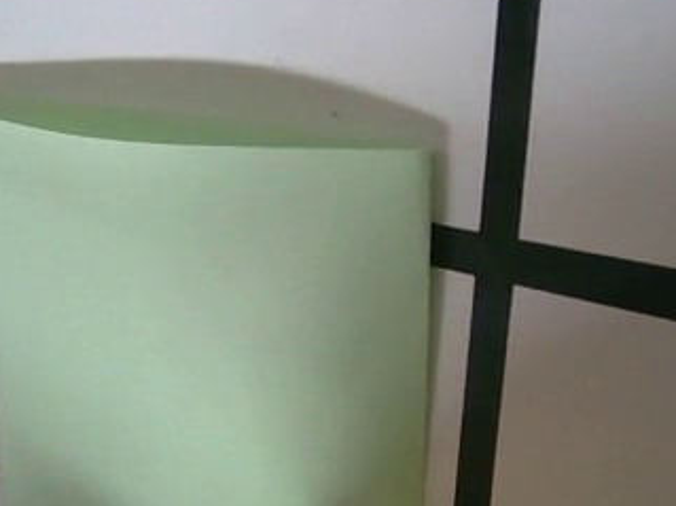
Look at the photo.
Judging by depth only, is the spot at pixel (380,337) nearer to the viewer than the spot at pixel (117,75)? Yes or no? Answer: yes
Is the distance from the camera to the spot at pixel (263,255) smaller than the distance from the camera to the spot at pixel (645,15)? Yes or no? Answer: no
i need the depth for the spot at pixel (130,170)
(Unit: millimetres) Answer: about 102 millimeters
